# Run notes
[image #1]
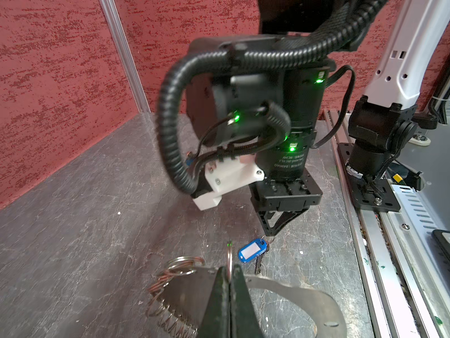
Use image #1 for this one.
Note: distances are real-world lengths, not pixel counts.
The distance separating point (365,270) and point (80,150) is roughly 29.8 inches.
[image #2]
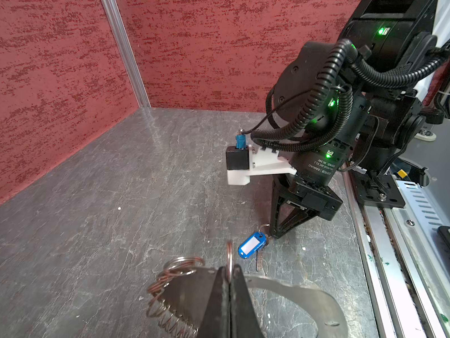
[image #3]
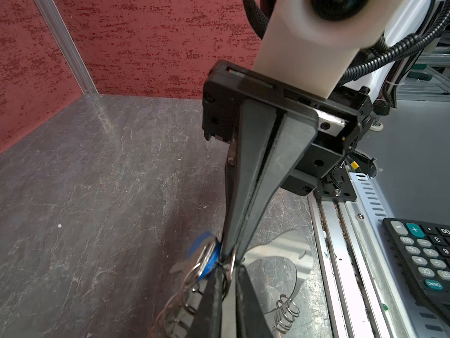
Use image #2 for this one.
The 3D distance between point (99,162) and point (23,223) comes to 7.4 inches.
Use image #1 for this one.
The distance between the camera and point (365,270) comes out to 10.2 inches.
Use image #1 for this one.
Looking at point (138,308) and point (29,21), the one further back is point (29,21).
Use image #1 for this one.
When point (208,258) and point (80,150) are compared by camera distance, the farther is point (80,150).
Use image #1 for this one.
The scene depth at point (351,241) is 11.5 inches.
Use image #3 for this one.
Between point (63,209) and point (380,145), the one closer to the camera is point (63,209).
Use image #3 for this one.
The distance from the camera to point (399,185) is 14.1 inches.
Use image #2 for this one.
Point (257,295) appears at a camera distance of 9.7 inches.
